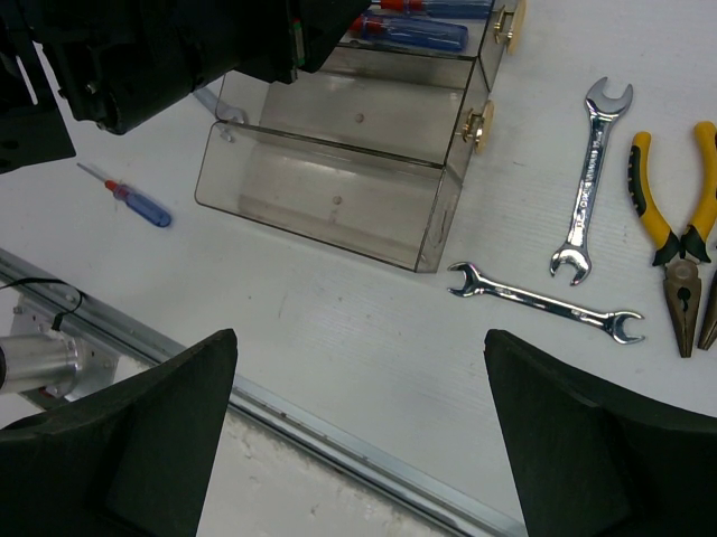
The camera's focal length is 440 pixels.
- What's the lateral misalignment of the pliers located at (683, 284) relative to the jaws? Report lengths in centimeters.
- Right by 22.2 centimeters
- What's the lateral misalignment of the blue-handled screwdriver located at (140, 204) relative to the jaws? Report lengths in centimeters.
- Left by 24.7 centimeters
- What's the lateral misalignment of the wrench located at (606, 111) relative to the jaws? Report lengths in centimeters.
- Right by 18.6 centimeters
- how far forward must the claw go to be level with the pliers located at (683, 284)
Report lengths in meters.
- Approximately 0.109 meters
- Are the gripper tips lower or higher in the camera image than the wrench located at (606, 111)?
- Lower
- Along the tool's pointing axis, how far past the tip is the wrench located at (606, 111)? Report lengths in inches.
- Approximately 8.8 inches
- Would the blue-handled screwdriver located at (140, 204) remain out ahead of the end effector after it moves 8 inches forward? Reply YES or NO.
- YES
